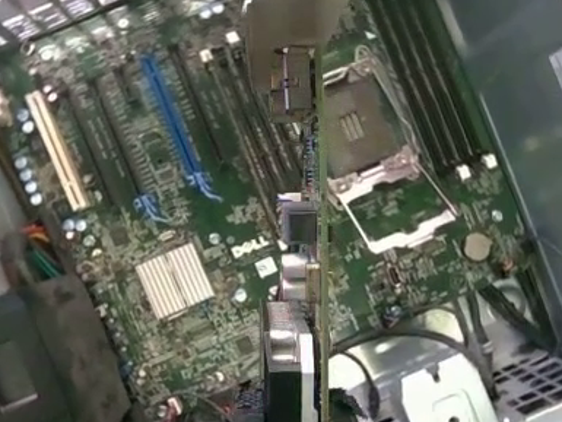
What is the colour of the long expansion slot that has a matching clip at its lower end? Blue.
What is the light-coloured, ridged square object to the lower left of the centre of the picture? It is a metal heatsink mounted on the circuit board.
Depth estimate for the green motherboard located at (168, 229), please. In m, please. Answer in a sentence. The green motherboard located at (168, 229) is at a depth of 0.405 m.
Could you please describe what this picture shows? The picture shows the inside of an open computer case with a green Dell motherboard, its expansion slots, memory slots and processor socket, and another circuit board seen edge-on in front of it.
